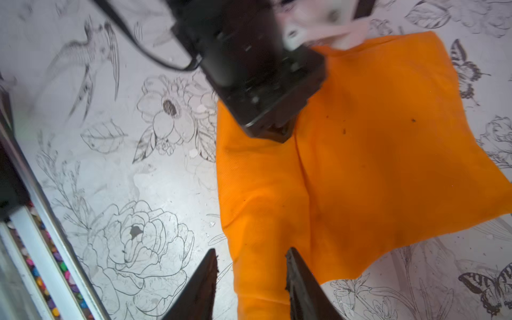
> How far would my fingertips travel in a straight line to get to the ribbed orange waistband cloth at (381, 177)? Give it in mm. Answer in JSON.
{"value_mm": 198}
